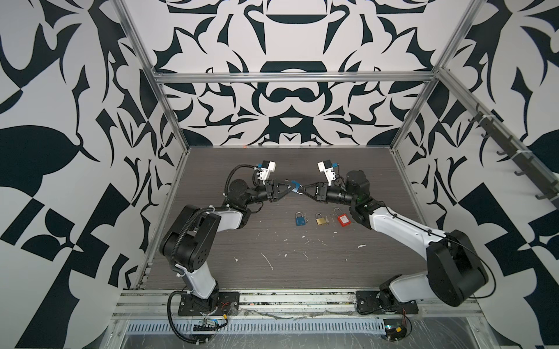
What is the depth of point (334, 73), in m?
0.965
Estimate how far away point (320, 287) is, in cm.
79.5
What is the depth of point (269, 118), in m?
1.151
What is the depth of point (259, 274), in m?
0.824
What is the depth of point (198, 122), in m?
1.150
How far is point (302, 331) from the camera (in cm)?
71.1
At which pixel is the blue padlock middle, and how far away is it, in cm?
(300, 220), 95.0 cm
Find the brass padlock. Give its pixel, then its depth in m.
(320, 220), 0.965 m
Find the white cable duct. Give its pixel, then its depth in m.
(348, 325), 0.723 m
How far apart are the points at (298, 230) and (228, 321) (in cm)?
40.4
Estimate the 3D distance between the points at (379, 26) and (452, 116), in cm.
45.4
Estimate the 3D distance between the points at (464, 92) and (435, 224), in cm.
54.9
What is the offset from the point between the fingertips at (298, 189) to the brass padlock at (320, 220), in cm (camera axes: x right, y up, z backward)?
11.0, -15.2, -18.8
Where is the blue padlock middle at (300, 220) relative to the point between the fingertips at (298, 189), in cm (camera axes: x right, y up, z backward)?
2.3, -15.1, -17.3
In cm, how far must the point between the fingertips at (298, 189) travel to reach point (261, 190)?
13.1
